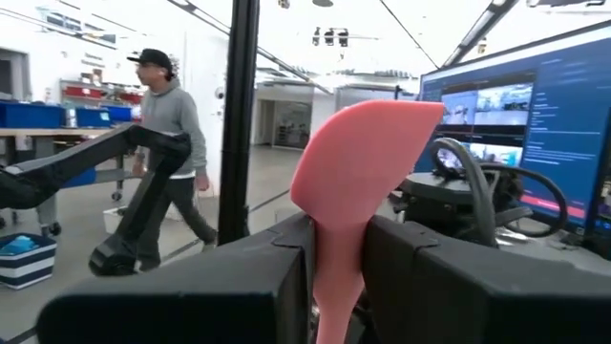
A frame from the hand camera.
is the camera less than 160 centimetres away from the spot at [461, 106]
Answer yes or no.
yes

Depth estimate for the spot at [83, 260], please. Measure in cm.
241.5 centimetres

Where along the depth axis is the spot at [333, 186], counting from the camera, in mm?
92 millimetres

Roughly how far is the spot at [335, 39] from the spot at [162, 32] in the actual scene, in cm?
254.7 centimetres

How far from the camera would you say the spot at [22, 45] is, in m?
4.140 metres

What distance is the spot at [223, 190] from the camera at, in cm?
49.0 centimetres

